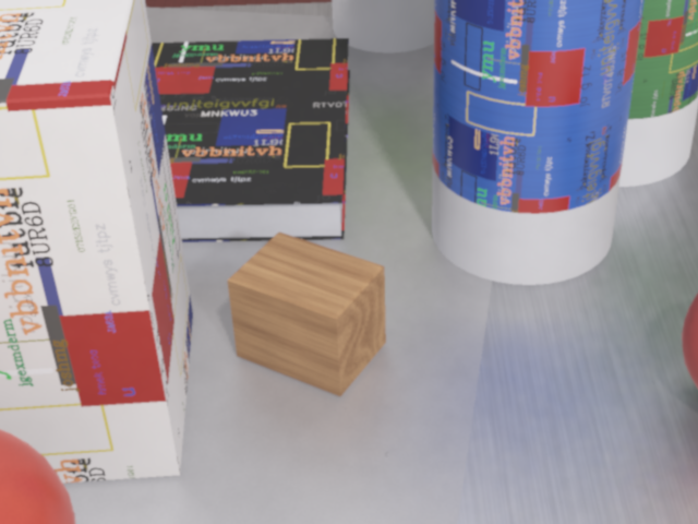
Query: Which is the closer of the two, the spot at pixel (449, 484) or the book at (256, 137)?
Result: the spot at pixel (449, 484)
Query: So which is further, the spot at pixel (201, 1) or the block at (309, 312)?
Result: the spot at pixel (201, 1)
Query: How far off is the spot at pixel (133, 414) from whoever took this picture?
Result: approx. 0.408 metres
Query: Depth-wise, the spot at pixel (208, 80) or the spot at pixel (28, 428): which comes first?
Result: the spot at pixel (28, 428)
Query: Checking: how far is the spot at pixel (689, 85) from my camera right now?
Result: approx. 0.556 metres
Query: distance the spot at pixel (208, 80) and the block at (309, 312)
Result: approx. 0.243 metres
